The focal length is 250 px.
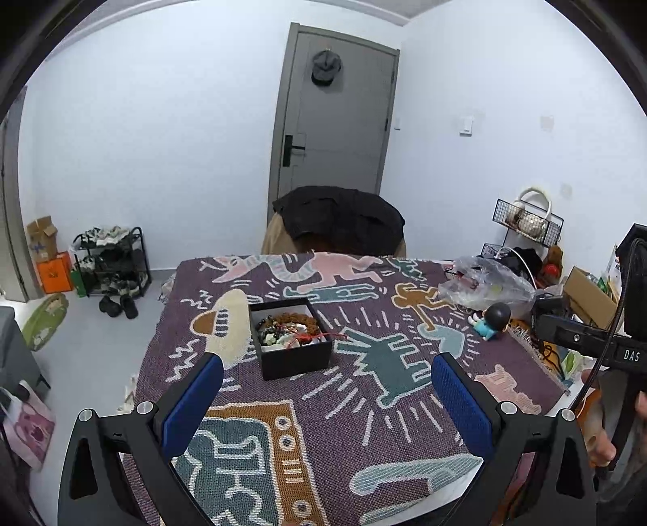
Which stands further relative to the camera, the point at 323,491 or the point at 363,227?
the point at 363,227

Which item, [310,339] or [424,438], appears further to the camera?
[310,339]

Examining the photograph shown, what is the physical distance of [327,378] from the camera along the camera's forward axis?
0.354 meters

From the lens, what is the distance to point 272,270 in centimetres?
61.5

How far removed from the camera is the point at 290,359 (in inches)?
12.99

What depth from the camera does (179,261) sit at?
174.3 cm

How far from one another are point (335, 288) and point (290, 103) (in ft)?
4.933

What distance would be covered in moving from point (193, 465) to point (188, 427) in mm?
227

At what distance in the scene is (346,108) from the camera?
4.923 ft

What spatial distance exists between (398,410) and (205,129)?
183.0 cm

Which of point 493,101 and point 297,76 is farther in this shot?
point 297,76

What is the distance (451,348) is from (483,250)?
2.044 ft

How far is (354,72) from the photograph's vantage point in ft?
4.416

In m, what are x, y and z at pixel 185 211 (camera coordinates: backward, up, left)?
(-1.568, 0.512, 1.029)

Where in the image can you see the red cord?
(326, 334)

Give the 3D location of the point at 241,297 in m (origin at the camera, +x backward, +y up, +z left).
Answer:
(-0.504, -0.033, 0.178)

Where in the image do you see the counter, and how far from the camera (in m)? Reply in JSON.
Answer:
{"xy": [418, 442], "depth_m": 0.265}

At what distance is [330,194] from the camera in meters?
0.864

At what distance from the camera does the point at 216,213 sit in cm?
165.6

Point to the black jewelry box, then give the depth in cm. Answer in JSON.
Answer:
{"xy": [290, 344], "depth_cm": 34.9}
